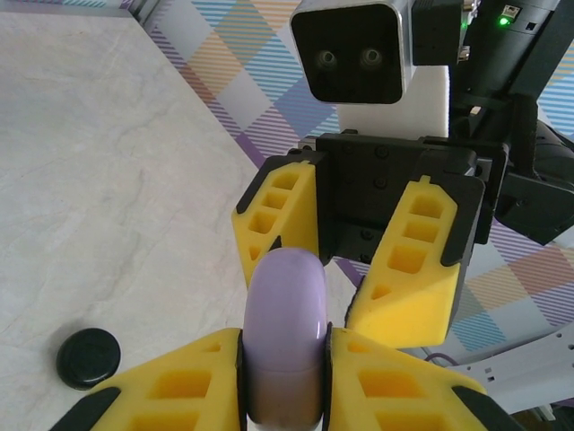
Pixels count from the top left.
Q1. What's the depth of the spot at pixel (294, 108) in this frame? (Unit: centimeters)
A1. 68.2 cm

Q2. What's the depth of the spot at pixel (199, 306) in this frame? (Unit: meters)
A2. 0.418 m

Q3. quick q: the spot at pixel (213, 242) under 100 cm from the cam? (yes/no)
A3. Yes

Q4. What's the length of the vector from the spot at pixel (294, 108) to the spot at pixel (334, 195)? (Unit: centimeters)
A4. 54.1 cm

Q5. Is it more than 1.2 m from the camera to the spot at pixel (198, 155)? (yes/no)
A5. No

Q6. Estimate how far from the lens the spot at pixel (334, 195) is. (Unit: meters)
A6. 0.179 m

